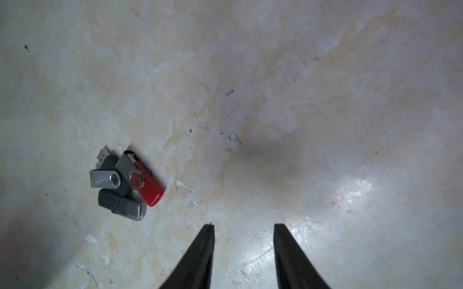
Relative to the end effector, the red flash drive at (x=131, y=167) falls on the left.
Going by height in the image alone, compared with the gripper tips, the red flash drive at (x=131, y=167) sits higher.
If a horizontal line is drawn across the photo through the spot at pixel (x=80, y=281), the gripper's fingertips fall above it.
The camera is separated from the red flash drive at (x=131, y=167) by 15.2 cm.
